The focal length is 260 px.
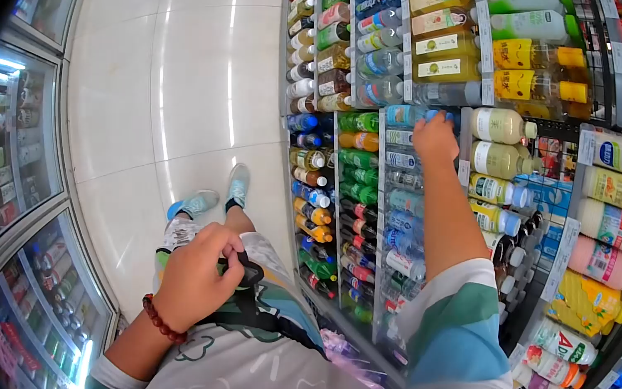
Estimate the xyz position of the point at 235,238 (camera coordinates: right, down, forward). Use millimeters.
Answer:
(-97, 55, 310)

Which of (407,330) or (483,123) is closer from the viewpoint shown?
(407,330)

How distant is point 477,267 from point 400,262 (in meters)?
0.469

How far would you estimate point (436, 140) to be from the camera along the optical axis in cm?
42.9

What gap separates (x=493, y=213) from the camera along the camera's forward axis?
16.06 inches

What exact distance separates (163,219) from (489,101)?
1.368 meters

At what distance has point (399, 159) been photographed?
0.642m

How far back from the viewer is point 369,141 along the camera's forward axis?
0.784m

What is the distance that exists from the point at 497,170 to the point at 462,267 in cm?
24.0

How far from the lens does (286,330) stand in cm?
32.4

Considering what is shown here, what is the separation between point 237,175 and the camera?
126.8cm

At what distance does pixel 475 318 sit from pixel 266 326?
0.265m

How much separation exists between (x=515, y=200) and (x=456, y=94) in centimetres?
27.9

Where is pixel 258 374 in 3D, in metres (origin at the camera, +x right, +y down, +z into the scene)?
(-0.067, 0.198, 0.229)

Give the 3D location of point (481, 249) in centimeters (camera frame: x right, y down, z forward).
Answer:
(22.7, 7.3, 28.1)

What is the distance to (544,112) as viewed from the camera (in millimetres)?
344

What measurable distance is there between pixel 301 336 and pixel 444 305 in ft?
0.698

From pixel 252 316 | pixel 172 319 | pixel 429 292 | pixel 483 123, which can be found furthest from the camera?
pixel 483 123

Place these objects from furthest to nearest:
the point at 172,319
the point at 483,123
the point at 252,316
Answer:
the point at 483,123 > the point at 252,316 > the point at 172,319

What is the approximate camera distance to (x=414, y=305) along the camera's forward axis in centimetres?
30.3

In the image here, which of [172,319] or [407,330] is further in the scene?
[407,330]

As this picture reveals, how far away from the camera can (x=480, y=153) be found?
40.8 centimetres
